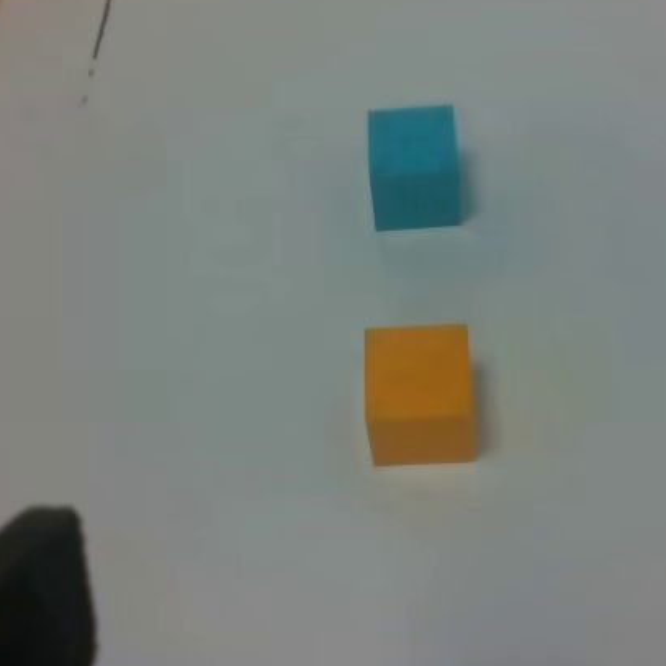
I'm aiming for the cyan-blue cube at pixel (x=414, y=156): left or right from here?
right
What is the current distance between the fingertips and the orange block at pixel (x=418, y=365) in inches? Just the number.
9.9
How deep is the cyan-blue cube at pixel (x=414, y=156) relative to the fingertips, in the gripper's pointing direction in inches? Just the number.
12.9
